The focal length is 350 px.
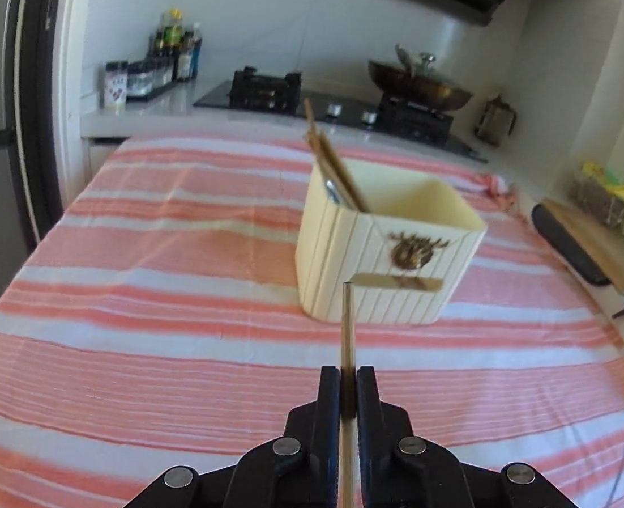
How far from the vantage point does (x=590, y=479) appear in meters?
0.21

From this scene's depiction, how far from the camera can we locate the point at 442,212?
0.38 m

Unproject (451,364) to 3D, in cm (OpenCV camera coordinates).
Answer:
(13.9, 11.0, 31.8)

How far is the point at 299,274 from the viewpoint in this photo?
1.219 ft

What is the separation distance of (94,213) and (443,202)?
1.494 feet

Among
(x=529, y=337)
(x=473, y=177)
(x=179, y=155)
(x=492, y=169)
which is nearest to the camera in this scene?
(x=529, y=337)

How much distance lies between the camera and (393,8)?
3.212 ft

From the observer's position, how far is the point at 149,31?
820mm

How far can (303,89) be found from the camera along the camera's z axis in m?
1.13

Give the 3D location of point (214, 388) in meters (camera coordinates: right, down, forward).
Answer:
(-0.080, 0.104, 0.256)

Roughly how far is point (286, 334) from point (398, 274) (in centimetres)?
11.7

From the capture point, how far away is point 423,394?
0.935 ft

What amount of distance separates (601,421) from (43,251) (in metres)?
0.71

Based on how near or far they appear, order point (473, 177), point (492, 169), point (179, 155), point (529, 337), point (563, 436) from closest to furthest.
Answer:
point (563, 436) → point (529, 337) → point (179, 155) → point (473, 177) → point (492, 169)

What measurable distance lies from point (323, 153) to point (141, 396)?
280 mm

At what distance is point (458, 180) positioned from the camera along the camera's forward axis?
0.72 meters

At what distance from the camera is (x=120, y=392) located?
0.761 feet

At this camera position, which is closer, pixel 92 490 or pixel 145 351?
pixel 92 490

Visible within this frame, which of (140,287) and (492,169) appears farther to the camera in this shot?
(492,169)

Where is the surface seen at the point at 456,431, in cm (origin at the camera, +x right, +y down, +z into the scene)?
(12.3, 15.1, 25.3)

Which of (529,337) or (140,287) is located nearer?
(140,287)

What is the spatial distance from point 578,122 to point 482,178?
436 millimetres

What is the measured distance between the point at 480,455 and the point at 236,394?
212mm
